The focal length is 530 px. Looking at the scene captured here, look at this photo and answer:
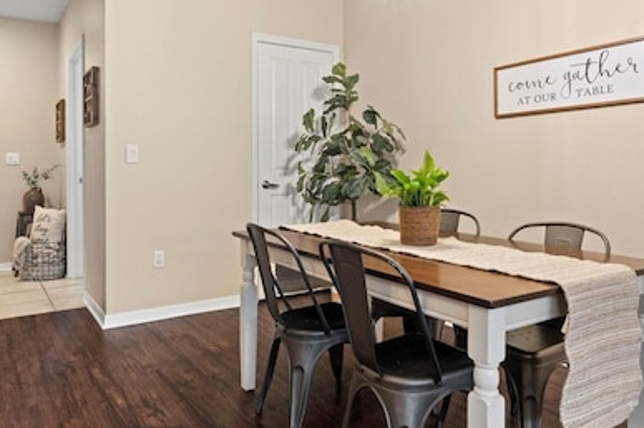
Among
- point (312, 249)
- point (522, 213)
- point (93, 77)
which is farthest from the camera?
point (93, 77)

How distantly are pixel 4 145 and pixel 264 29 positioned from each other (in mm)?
3080

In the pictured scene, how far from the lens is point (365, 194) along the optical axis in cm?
431

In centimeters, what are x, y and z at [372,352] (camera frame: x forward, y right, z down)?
(169, 16, 43)

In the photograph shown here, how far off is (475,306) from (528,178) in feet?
6.16

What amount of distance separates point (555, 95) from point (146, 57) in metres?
2.60

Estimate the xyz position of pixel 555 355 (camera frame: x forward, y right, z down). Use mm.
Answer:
(1839, 788, 474)

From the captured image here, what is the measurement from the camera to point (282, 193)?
4.35m

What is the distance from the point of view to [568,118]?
2.82 metres

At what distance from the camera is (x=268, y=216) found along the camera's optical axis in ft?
14.1

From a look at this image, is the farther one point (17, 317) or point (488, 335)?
point (17, 317)

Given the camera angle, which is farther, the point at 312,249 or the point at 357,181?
the point at 357,181

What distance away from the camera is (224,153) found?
397 centimetres

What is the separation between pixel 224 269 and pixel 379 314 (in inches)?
70.5

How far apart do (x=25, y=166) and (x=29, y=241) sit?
977 mm

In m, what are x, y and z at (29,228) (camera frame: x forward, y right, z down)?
(5.20, -2.85, 0.13)

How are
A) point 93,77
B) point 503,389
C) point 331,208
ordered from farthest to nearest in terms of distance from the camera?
point 331,208 > point 93,77 > point 503,389

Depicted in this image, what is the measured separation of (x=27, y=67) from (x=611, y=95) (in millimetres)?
5268

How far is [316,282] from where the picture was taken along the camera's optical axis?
3.78 m

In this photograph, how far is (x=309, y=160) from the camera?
14.6ft

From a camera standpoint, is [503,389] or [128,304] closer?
[503,389]

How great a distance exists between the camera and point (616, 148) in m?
2.61

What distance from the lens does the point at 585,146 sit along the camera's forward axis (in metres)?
2.75
